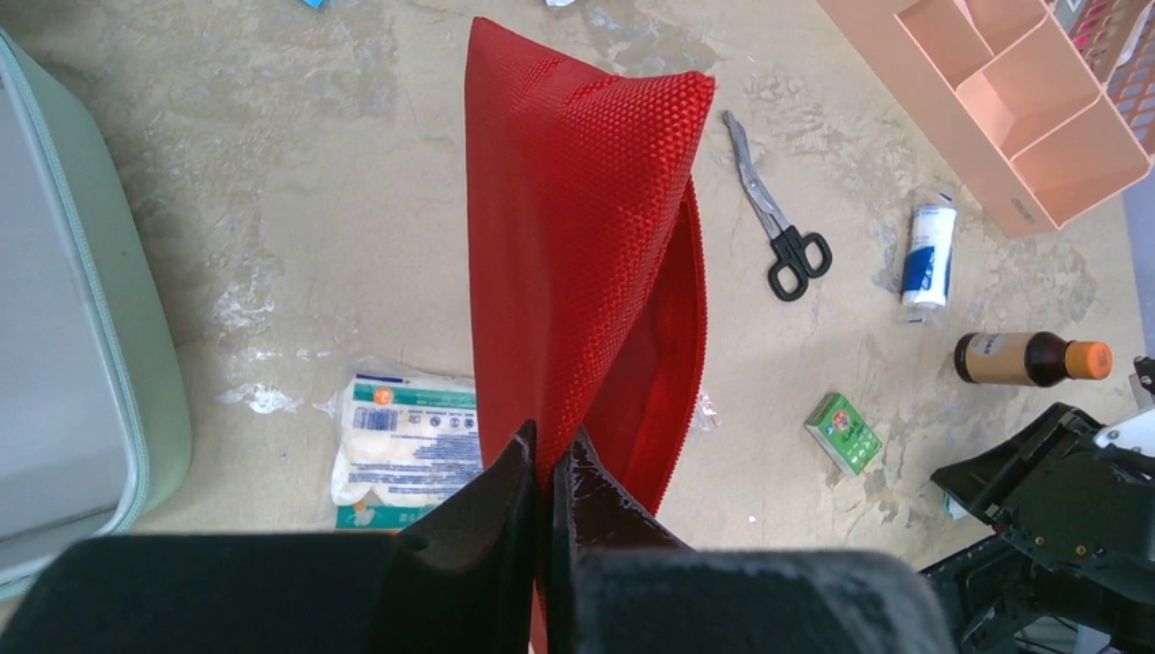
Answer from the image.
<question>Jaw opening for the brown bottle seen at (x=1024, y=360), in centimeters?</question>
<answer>4.1 cm.</answer>
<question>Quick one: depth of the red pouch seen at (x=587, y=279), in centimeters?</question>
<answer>10.6 cm.</answer>
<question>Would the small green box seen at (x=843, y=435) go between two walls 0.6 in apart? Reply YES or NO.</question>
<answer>NO.</answer>
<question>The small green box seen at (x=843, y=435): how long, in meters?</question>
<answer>0.057 m.</answer>
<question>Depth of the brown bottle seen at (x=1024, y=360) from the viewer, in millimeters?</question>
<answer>454 mm.</answer>
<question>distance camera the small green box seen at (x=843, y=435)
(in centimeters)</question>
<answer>43.6 cm.</answer>
